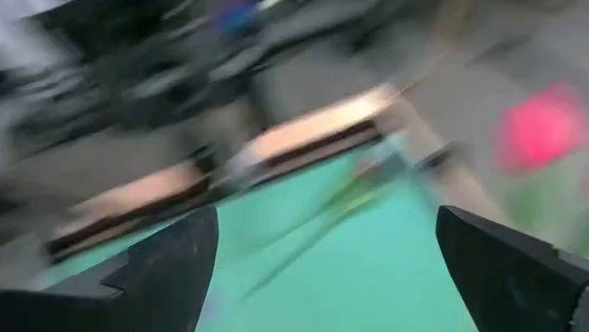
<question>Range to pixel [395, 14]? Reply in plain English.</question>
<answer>307.0 centimetres from the camera.</answer>
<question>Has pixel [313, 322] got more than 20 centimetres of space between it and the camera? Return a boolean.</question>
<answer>true</answer>
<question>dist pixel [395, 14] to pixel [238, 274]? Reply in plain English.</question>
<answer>Approximately 312.5 centimetres.</answer>
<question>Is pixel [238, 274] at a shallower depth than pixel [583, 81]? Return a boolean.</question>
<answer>true</answer>
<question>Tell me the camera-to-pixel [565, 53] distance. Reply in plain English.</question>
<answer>Approximately 208.3 centimetres.</answer>
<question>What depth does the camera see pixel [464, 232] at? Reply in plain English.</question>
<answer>That's 9.0 centimetres.</answer>
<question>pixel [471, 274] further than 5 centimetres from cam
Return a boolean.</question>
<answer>true</answer>
